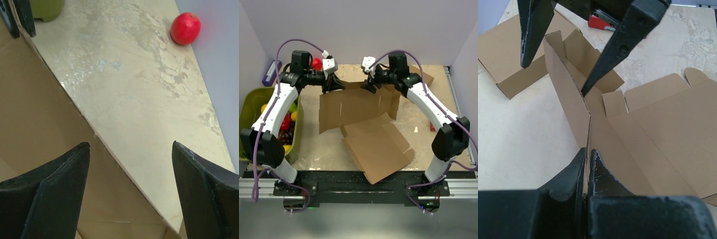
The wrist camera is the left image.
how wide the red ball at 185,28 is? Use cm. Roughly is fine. Roughly 8 centimeters
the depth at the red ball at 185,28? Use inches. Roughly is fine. Roughly 20 inches
